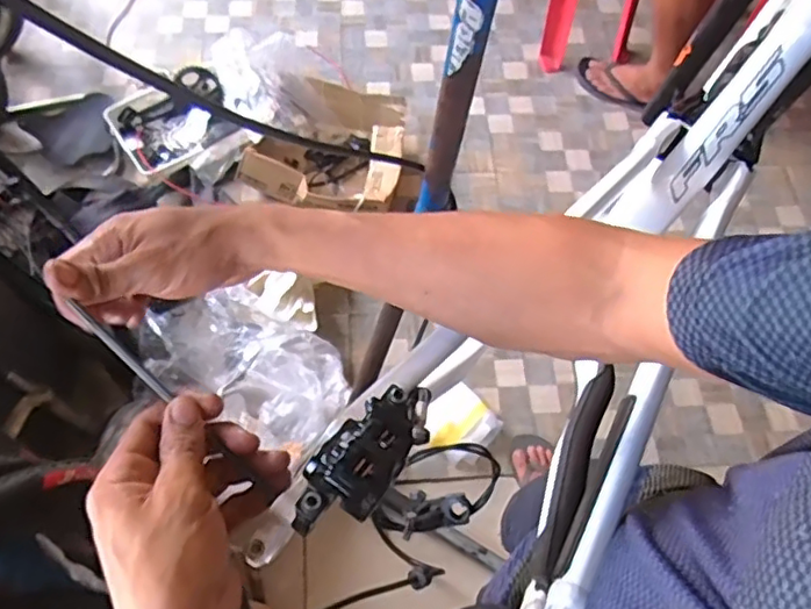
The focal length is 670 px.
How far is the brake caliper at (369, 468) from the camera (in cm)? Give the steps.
Edge pixels: (417, 387), (304, 534)
True size ≈ 9.9 cm
Apparent size = √((417 − 304)² + (534 − 387)²) = 185 px
Depth = focal length × true size / apparent size = 670 × 9.9 / 185 = 35.9 cm
